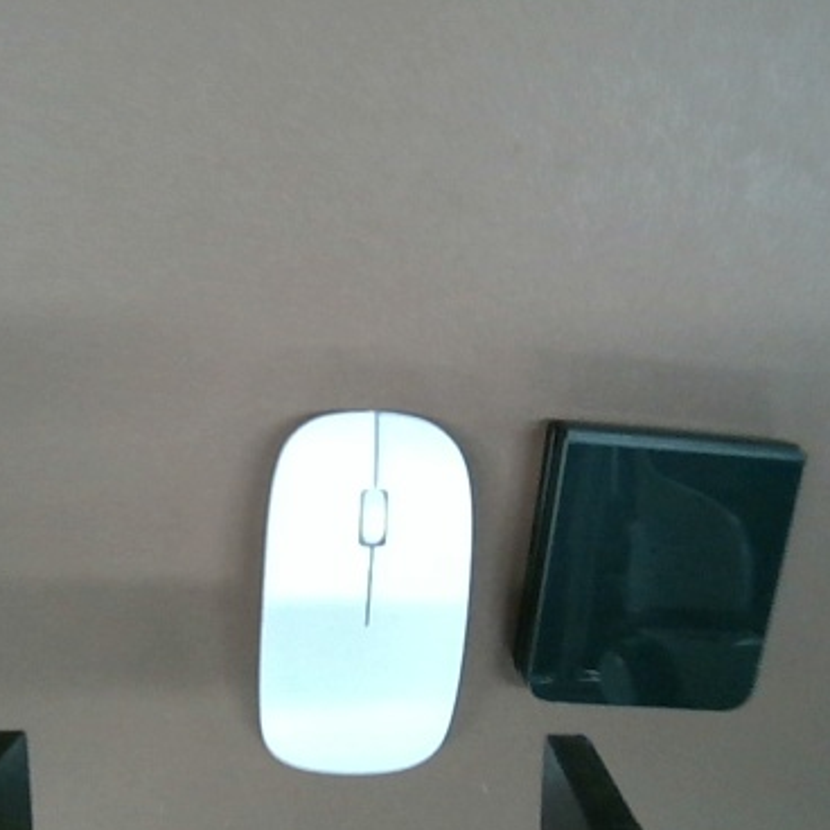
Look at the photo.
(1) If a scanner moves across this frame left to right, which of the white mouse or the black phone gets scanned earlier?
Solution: the white mouse
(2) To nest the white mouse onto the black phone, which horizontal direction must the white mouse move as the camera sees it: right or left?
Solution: right
